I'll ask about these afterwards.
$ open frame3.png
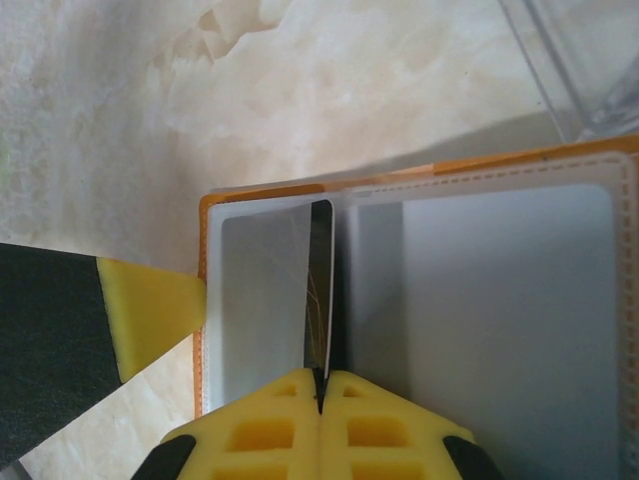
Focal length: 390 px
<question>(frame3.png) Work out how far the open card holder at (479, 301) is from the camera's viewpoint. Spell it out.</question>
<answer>Eight centimetres</answer>
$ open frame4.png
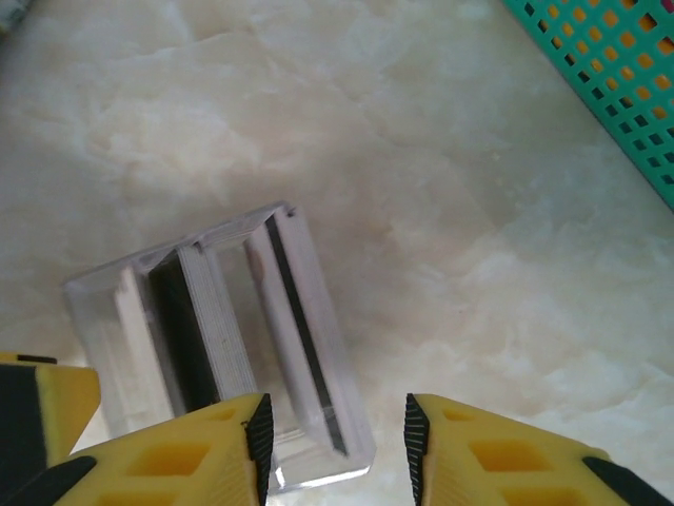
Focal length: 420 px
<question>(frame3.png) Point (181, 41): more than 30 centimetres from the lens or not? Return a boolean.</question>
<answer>False</answer>
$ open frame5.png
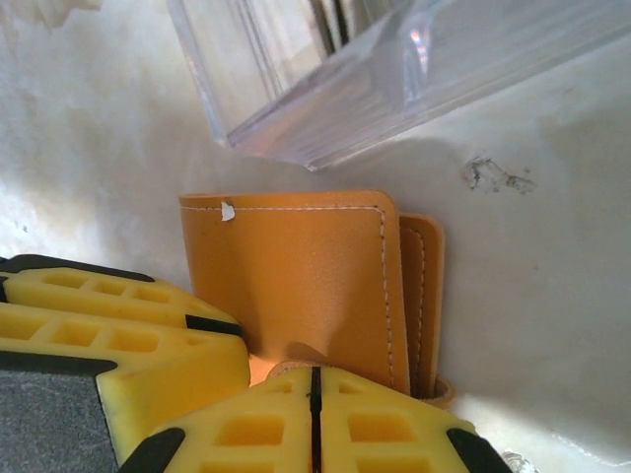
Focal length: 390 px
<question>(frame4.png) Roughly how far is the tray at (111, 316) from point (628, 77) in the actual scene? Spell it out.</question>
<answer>Twenty-six centimetres</answer>
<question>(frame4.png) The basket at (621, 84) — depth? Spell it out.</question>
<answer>Eighteen centimetres</answer>
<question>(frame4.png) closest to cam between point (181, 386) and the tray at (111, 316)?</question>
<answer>Point (181, 386)</answer>
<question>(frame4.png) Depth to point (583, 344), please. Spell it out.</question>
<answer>Twenty-one centimetres</answer>
